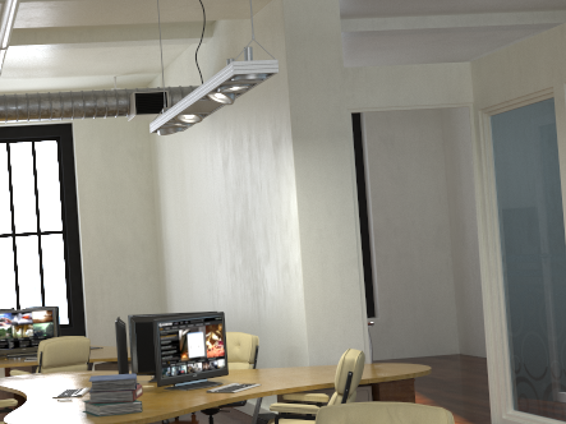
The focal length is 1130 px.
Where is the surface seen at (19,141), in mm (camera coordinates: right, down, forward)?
(-4006, -1094, 16984)

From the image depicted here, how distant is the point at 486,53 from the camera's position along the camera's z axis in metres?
17.2

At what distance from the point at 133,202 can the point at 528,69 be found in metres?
8.22

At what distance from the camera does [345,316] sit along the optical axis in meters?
10.7

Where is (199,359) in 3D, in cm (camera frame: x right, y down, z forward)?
(-65, 115, 881)

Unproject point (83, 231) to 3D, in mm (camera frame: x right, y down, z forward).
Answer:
(-2995, 296, 16890)

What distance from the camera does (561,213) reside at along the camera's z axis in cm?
999

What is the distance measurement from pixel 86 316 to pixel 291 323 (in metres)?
6.61

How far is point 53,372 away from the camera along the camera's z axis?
10.6 meters

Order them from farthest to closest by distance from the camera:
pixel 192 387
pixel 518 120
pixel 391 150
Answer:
pixel 391 150, pixel 518 120, pixel 192 387

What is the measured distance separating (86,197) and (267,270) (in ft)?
19.8

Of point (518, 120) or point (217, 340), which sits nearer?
point (217, 340)

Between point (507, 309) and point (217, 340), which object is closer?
point (217, 340)

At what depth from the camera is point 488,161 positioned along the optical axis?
36.2 feet

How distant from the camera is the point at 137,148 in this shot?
1721cm

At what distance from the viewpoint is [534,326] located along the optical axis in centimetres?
1050

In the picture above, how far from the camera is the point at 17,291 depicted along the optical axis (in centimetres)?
1684

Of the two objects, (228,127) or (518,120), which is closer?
(518,120)

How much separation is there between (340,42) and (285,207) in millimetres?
1613

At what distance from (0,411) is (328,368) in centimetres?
276

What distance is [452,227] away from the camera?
60.7 feet

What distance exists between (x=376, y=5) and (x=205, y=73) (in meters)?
2.12

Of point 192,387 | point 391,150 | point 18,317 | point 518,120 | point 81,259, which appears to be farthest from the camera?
point 391,150
